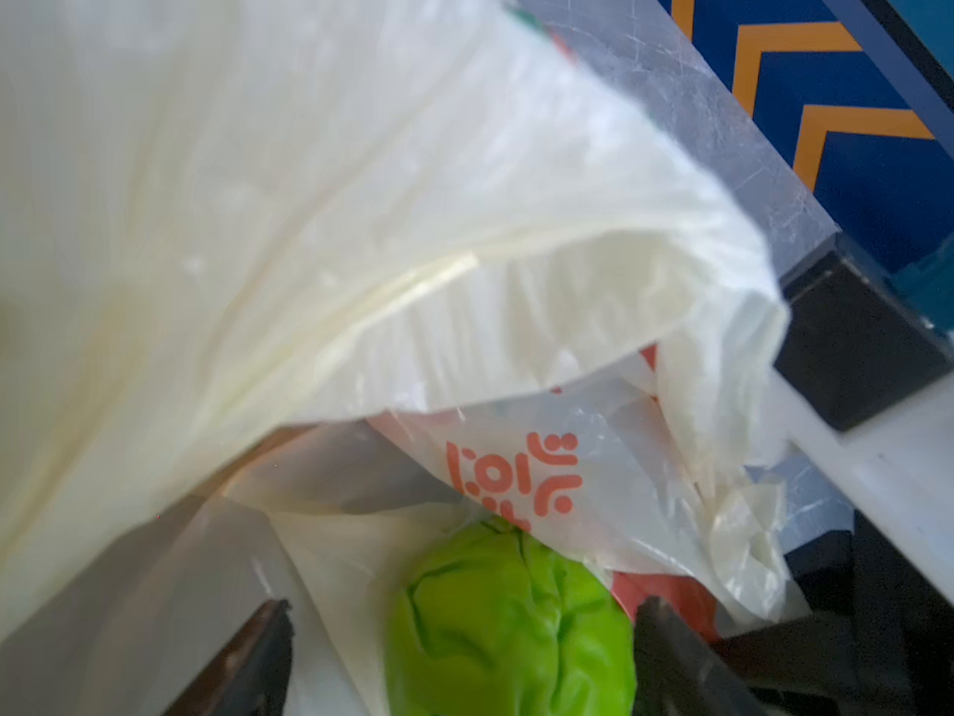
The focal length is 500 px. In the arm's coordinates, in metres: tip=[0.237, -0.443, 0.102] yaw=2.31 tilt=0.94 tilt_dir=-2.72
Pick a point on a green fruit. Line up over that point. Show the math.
Green fruit: at (510, 674)
Going straight down, the gripper lands at: (393, 615)
Gap right in the image ≈ 0.022 m
Gap up in the image ≈ -0.010 m
Image right, in the arm's axes = (cos(yaw), sin(yaw)) = (cos(2.31), sin(2.31)) = (-0.674, 0.739)
Image up, in the arm's axes = (-sin(yaw), cos(yaw)) = (-0.739, -0.674)
Move = gap right × image right + gap up × image up = 0.022 × (-0.674, 0.739) + (-0.010) × (-0.739, -0.674) = (-0.007, 0.023) m
Goal = tip + move = (0.237, -0.443) + (-0.007, 0.023) = (0.230, -0.420) m
Length of the move = √((-0.007)² + 0.023²) = 0.024 m
Lined up already (within 0.02 m)? 0.024 ≥ 0.02, so no
